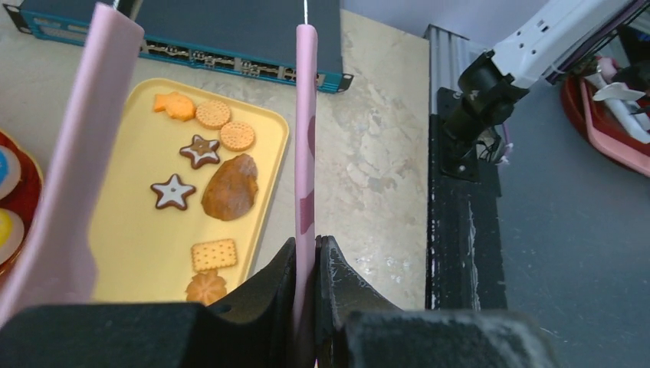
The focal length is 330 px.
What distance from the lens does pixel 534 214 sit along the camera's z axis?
54.2 centimetres

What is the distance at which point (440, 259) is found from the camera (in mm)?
457

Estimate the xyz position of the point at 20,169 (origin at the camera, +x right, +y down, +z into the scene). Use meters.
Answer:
(-0.334, -0.020, 0.351)

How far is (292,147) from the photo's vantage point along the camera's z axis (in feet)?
1.60

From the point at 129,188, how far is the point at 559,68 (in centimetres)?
86.7

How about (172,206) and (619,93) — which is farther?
(619,93)

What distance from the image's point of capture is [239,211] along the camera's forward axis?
40.6cm

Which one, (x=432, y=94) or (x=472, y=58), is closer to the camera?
(x=432, y=94)

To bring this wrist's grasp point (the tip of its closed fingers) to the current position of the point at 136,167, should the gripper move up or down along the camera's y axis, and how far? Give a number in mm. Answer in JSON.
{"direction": "up", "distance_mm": 50}

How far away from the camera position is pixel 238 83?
518 mm

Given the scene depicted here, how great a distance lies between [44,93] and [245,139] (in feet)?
0.86

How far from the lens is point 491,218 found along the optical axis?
0.51 metres

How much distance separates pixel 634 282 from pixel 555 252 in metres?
0.15

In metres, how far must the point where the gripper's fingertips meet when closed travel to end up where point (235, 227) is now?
0.28

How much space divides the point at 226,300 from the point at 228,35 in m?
0.51

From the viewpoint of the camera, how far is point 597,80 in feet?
2.28

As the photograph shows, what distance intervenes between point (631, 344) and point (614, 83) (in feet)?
1.65

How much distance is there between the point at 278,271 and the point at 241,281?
0.30m

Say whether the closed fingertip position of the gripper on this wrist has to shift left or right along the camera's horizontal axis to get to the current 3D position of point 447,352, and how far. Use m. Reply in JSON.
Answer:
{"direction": "right", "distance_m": 0.019}

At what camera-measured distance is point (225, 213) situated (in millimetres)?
400

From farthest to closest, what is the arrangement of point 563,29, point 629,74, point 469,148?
point 629,74
point 469,148
point 563,29

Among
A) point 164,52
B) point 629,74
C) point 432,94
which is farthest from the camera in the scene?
point 629,74

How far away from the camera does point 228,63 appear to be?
50.4cm

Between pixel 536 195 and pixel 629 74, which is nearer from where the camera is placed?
pixel 536 195

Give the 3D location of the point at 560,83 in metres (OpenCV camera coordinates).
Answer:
(0.528, -0.236, 0.746)

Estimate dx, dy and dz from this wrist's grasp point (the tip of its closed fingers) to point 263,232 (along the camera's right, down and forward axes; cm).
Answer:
(-7.6, 3.2, 26.6)

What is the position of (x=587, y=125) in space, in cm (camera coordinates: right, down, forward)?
(50.6, -12.1, 64.0)
